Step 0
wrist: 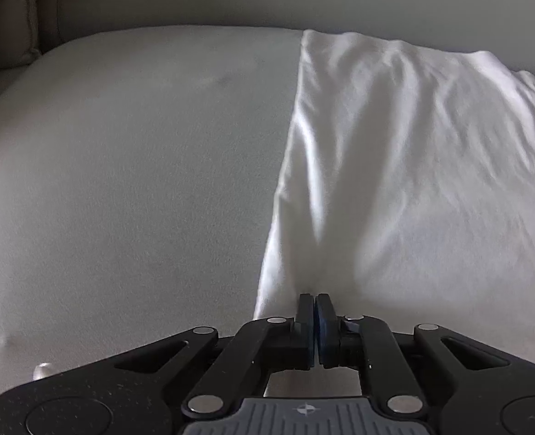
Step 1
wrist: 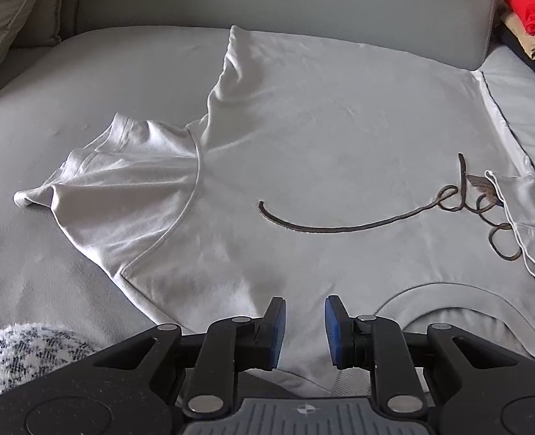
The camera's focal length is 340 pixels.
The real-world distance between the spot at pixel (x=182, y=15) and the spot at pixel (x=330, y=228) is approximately 0.55 metres.
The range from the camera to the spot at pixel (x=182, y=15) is 0.57 metres.
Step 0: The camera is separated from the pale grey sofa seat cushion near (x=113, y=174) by 0.20 metres.
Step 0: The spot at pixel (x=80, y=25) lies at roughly 0.39 metres from the camera.
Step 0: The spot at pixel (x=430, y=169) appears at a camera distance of 0.19 metres.
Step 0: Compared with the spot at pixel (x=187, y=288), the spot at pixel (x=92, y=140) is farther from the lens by 0.07 metres.
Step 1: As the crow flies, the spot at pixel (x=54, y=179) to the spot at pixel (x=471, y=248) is 0.38 metres.
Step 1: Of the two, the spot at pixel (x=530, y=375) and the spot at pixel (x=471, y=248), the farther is the spot at pixel (x=471, y=248).
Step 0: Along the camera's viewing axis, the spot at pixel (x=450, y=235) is 0.17 metres out.
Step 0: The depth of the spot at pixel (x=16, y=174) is 0.21 metres.
